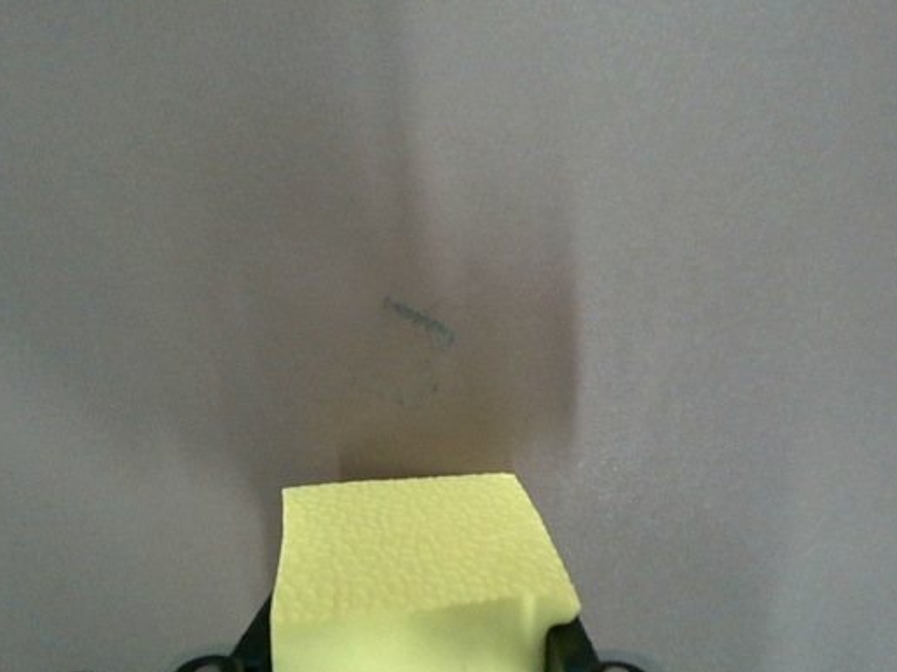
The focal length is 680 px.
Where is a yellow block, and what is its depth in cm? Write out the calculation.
Position in the image: (421, 590)
Edge pixels: (273, 635), (543, 635)
Size in the image = 543 - 273 = 270 px
True size ≈ 4.9 cm
Depth = focal length · true size / size in the image = 680 · 4.9 / 270 = 12.3 cm
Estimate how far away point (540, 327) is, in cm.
17.0
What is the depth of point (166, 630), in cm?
19.3
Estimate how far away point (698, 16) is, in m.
0.151
